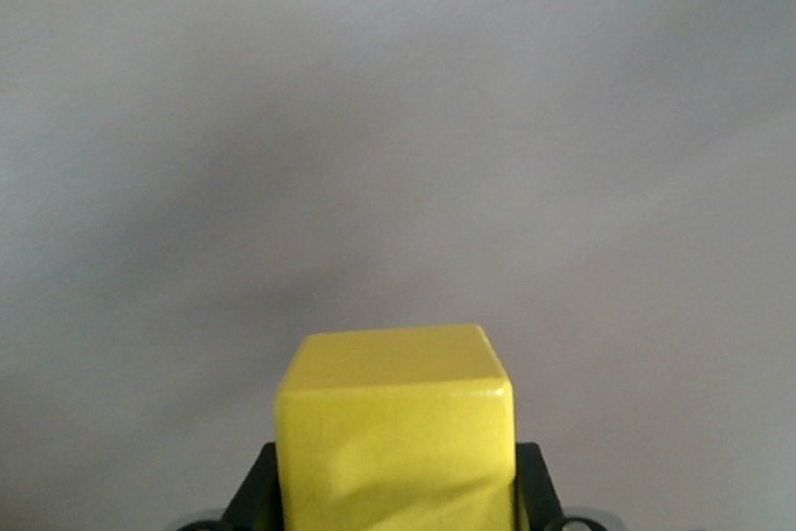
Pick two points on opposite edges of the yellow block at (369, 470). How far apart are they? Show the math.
Actual size ≈ 4.8 cm
Endpoints: (281, 477), (512, 459)
Size in the image = √((512 − 281)² + (477 − 459)²) = 232 px
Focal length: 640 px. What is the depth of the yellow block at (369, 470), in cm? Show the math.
Depth = focal length × actual size ÷ size in the image = 640 × 4.8 ÷ 232 = 13.2 cm
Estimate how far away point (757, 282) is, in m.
0.358
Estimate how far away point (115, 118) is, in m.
0.289
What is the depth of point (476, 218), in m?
0.326
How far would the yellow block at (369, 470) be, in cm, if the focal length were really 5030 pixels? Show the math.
Depth = focal length × actual size ÷ size in the image = 5030 × 4.8 ÷ 232 = 104.1 cm
